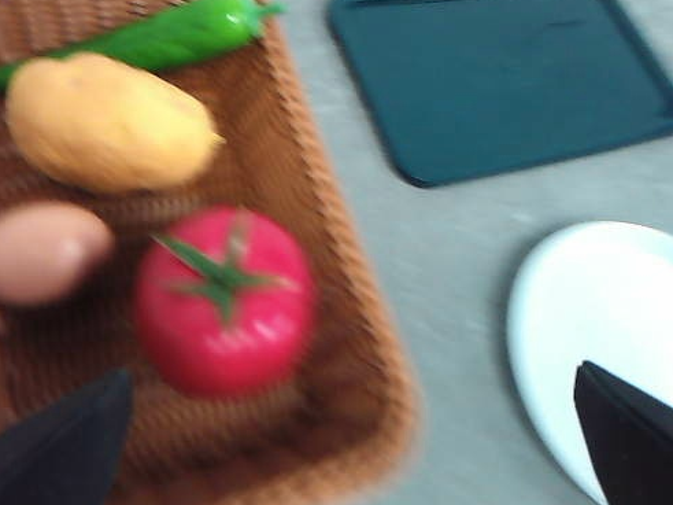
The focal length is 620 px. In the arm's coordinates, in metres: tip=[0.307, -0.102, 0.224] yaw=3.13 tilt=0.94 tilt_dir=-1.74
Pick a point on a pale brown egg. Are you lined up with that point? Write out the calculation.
Pale brown egg: at (37, 253)
Spot straight below the gripper: (283, 503)
Offset right in the picture ~ -0.112 m
Offset up in the picture ~ 0.099 m
Picture right, in the arm's axes = (cos(yaw), sin(yaw)) = (cos(3.13), sin(3.13)) = (-1.000, 0.012)
Picture up, in the arm's axes = (-sin(yaw), cos(yaw)) = (-0.012, -1.000)
Move = offset right * picture right + offset up * picture up = -0.112 * (-1.000, 0.012) + 0.099 * (-0.012, -1.000) = (0.111, -0.100) m
Goal = tip + move = (0.307, -0.102) + (0.111, -0.100) = (0.418, -0.202) m
Distance to move = sqrt(0.111**2 + (-0.100)**2) = 0.149 m
Lined up (within 0.02 m)? 0.149 >= 0.02, so no
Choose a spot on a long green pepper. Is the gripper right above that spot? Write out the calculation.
Long green pepper: at (141, 44)
Spot straight below the gripper: (283, 503)
Offset right in the picture ~ -0.090 m
Offset up in the picture ~ 0.222 m
Picture right, in the arm's axes = (cos(yaw), sin(yaw)) = (cos(3.13), sin(3.13)) = (-1.000, 0.012)
Picture up, in the arm's axes = (-sin(yaw), cos(yaw)) = (-0.012, -1.000)
Move = offset right * picture right + offset up * picture up = -0.090 * (-1.000, 0.012) + 0.222 * (-0.012, -1.000) = (0.087, -0.223) m
Goal = tip + move = (0.307, -0.102) + (0.087, -0.223) = (0.394, -0.325) m
Distance to move = sqrt(0.087**2 + (-0.223)**2) = 0.239 m
Lined up (within 0.02 m)? 0.239 >= 0.02, so no
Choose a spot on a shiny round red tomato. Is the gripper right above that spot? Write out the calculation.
Shiny round red tomato: at (225, 301)
Spot straight below the gripper: (283, 503)
Offset right in the picture ~ -0.031 m
Offset up in the picture ~ 0.071 m
Picture right, in the arm's axes = (cos(yaw), sin(yaw)) = (cos(3.13), sin(3.13)) = (-1.000, 0.012)
Picture up, in the arm's axes = (-sin(yaw), cos(yaw)) = (-0.012, -1.000)
Move = offset right * picture right + offset up * picture up = -0.031 * (-1.000, 0.012) + 0.071 * (-0.012, -1.000) = (0.030, -0.071) m
Goal = tip + move = (0.307, -0.102) + (0.030, -0.071) = (0.337, -0.173) m
Distance to move = sqrt(0.030**2 + (-0.071)**2) = 0.077 m
Lined up (within 0.02 m)? 0.077 >= 0.02, so no
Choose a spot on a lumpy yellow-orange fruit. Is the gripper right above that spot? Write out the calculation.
Lumpy yellow-orange fruit: at (110, 126)
Spot straight below the gripper: (283, 503)
Offset right in the picture ~ -0.091 m
Offset up in the picture ~ 0.154 m
Picture right, in the arm's axes = (cos(yaw), sin(yaw)) = (cos(3.13), sin(3.13)) = (-1.000, 0.012)
Picture up, in the arm's axes = (-sin(yaw), cos(yaw)) = (-0.012, -1.000)
Move = offset right * picture right + offset up * picture up = -0.091 * (-1.000, 0.012) + 0.154 * (-0.012, -1.000) = (0.089, -0.155) m
Goal = tip + move = (0.307, -0.102) + (0.089, -0.155) = (0.396, -0.257) m
Distance to move = sqrt(0.089**2 + (-0.155)**2) = 0.179 m
Lined up (within 0.02 m)? 0.179 >= 0.02, so no
